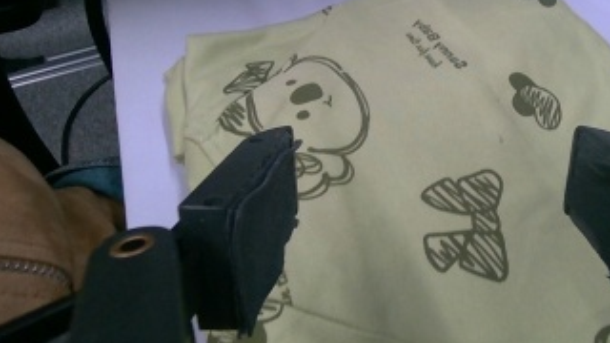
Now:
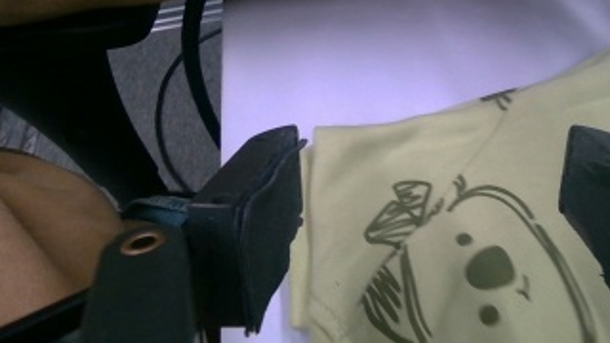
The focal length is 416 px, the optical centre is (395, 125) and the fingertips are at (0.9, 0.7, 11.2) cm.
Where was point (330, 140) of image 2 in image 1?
[197, 43]
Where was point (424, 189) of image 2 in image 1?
[268, 65]
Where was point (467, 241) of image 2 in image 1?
[294, 82]
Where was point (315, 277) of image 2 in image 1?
[189, 115]
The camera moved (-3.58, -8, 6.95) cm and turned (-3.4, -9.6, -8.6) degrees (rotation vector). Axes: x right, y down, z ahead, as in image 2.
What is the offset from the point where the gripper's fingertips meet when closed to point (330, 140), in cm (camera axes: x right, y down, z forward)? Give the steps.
In image 1: (197, 43)
Lens distortion: small
Without the rotation = (197, 43) rotated by (3.4, 9.6, 8.6) degrees = (290, 0)
Shift in y = 0 - 140 = -140 px
Pixels from centre = 0 - 125 = -125 px
Depth = (focal length · move down - pixels from centre · move ahead) / shift = (416 · (-8) - (-125) · 6.95) / (-140) = (-3328 - (-868.75)) / (-140) = -2459.25 / (-140) = 17.6 cm
Right of the camera = (x - centre x) · depth / focal length = (330 - 395) · 17.6 / 416 = -2.8 cm
Down from the camera = (y - centre y) · depth / focal length = (140 - 125) · 17.6 / 416 = 0.6 cm
From the fingertips = (right, down, depth) - fingertips = (-2.8, 0.6, 17.6) - (0.9, 0.7, 11.2) = (-3.7, -0.1, 6.4) cm
Between the fingers? no
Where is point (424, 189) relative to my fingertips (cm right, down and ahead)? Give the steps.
In image 1: (268, 65)
Lens distortion: small
Without the rotation = (268, 65) rotated by (3.4, 9.6, 8.6) degrees = (352, 29)
Shift in y = 29 - 189 = -160 px
Pixels from centre = 29 - 125 = -96 px
Depth = (focal length · move down - pixels from centre · move ahead) / shift = (416 · (-8) - (-96) · 6.95) / (-160) = (-3328 - (-667.2)) / (-160) = -2660.8 / (-160) = 16.6 cm
Right of the camera = (x - centre x) · depth / focal length = (424 - 395) · 16.6 / 416 = 1.2 cm
Down from the camera = (y - centre y) · depth / focal length = (189 - 125) · 16.6 / 416 = 2.6 cm
From the fingertips = (right, down, depth) - fingertips = (1.2, 2.6, 16.6) - (0.9, 0.7, 11.2) = (0.3, 1.9, 5.4) cm
Between the fingers? no
